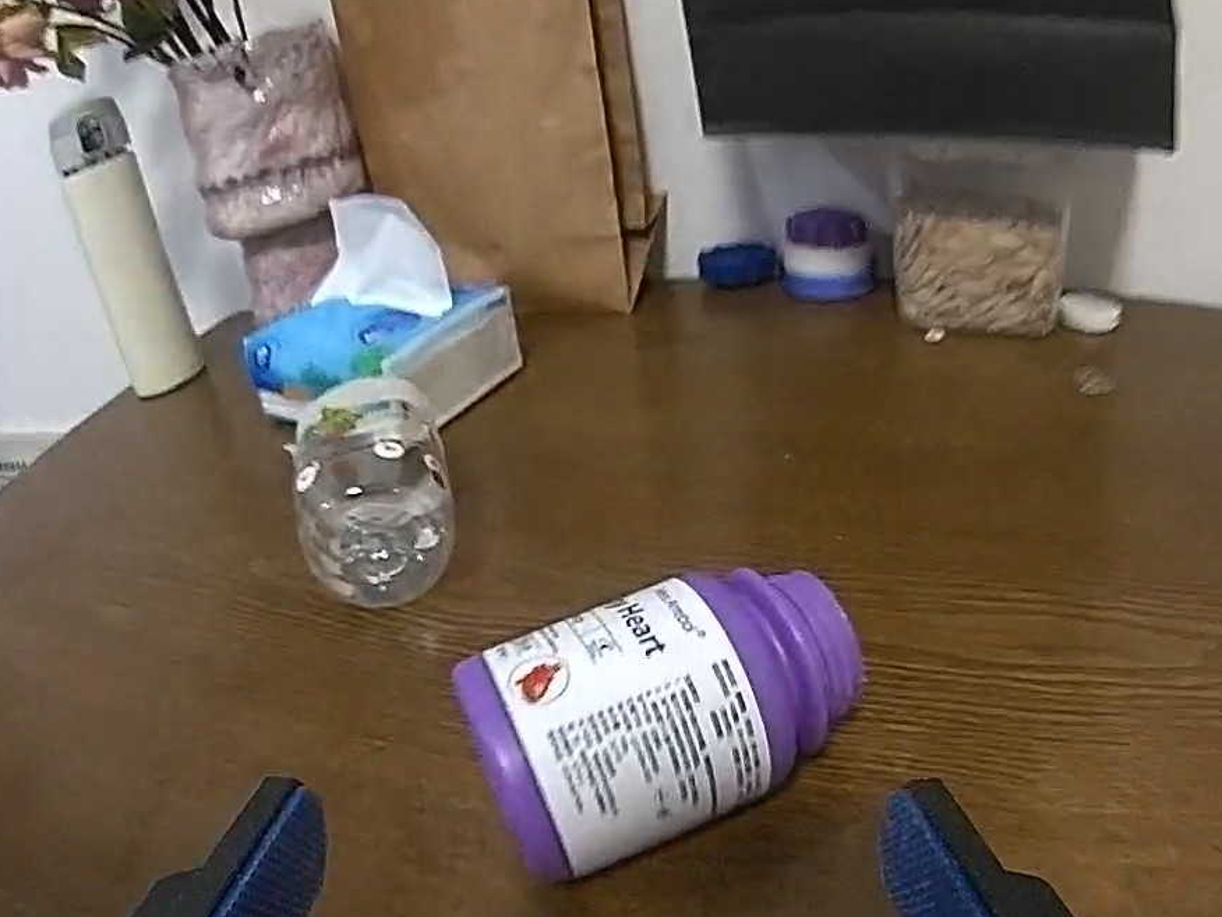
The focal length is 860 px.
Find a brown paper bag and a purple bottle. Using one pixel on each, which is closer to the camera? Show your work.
Brown paper bag: pixel (488, 55), depth ≈ 48.1 cm
Purple bottle: pixel (628, 723), depth ≈ 19.1 cm
Depths: 19.1 < 48.1
Closer: purple bottle
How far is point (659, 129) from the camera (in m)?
0.537
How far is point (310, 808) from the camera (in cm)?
10.6
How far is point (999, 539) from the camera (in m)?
0.304
